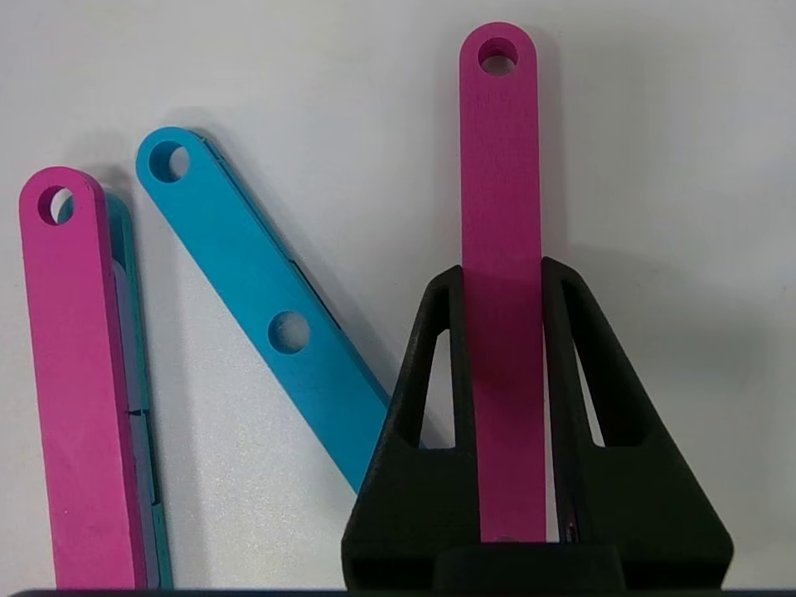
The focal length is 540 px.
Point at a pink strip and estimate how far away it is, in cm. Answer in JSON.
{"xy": [500, 165], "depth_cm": 12.2}
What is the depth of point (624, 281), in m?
0.127
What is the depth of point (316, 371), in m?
0.127
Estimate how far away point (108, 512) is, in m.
0.125
